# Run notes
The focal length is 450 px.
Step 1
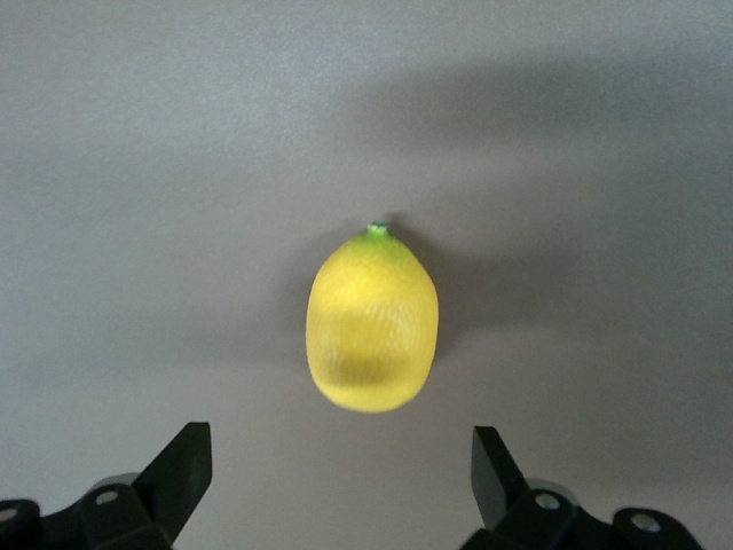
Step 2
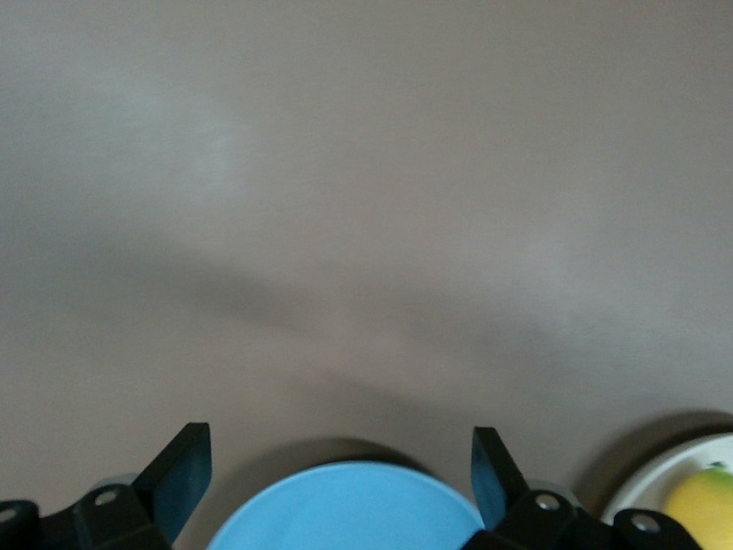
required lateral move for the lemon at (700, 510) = right
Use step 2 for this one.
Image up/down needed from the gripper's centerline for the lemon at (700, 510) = down
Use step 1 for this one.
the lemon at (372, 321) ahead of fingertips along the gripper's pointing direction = 0.026 meters
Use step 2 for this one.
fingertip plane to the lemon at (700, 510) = 0.106 meters
